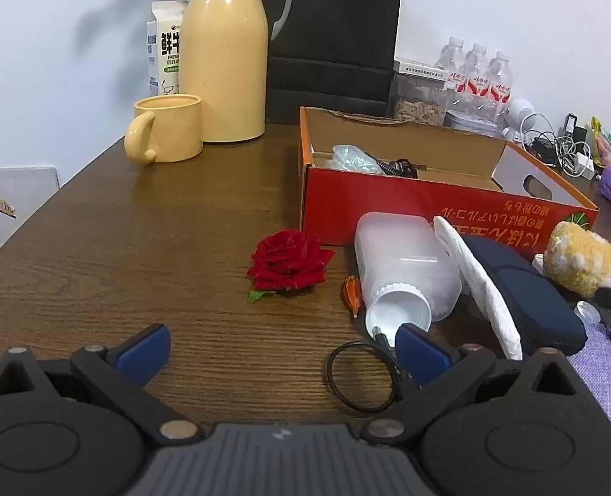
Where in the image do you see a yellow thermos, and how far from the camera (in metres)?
[224, 55], 0.435 metres

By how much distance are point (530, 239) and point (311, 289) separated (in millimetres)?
229

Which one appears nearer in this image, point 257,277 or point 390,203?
point 257,277

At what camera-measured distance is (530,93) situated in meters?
0.69

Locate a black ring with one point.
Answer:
(361,377)

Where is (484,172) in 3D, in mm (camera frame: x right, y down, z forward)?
(284, -117, 499)

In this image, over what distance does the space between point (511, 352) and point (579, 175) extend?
73.3 centimetres

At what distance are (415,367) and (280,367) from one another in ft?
0.32

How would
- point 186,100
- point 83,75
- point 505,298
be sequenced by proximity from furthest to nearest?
point 83,75 → point 186,100 → point 505,298

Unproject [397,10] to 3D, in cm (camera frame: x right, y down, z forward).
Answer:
(17.2, -42.2, 51.3)

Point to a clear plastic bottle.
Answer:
(404, 273)

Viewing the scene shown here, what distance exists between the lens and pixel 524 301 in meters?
0.20

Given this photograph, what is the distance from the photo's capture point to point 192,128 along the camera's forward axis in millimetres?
433

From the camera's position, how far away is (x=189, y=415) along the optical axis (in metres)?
0.16

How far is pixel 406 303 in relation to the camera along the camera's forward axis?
20.8 centimetres

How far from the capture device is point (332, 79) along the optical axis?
0.59m

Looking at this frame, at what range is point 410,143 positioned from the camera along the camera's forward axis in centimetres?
47.6

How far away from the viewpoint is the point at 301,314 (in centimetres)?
23.6

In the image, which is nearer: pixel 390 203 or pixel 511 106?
pixel 390 203

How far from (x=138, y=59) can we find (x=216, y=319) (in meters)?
0.70
